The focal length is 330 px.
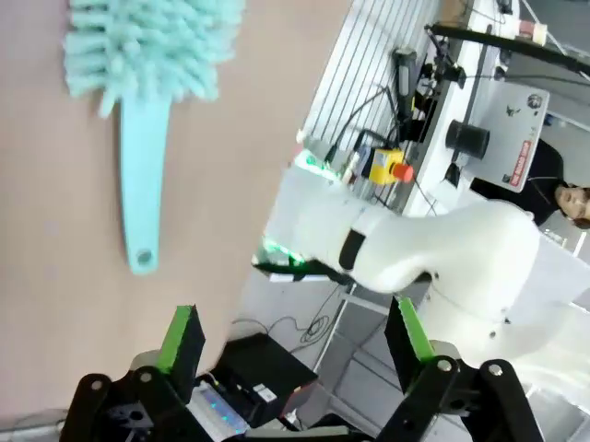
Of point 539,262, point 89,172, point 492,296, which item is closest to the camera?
point 89,172

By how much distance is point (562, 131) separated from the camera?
1798 millimetres

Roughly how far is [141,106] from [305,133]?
0.387 metres

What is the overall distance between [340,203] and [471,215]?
0.180 metres

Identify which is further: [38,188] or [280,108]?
[280,108]

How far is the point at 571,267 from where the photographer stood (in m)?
0.502

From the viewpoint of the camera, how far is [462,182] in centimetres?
104.8

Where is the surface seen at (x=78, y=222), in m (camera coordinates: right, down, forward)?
(-0.151, -0.003, 0.199)

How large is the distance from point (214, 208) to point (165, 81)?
13.5 centimetres

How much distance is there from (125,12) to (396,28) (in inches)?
24.74

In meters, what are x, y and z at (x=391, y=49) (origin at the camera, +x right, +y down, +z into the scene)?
(0.199, -0.372, 0.618)

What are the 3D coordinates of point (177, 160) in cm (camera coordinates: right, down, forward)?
(-9.1, -5.0, 24.0)

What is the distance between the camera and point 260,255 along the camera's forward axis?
1.862ft

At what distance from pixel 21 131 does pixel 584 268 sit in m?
0.807

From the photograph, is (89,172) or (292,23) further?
(292,23)

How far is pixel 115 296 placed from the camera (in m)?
0.245

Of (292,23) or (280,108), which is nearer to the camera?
(292,23)

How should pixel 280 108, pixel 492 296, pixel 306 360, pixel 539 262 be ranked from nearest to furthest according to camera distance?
pixel 280 108 < pixel 492 296 < pixel 539 262 < pixel 306 360

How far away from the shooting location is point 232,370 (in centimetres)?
173.6

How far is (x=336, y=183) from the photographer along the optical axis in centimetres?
49.6

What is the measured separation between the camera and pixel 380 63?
24.12 inches

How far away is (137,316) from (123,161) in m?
0.149

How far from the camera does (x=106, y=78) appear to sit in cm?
15.9
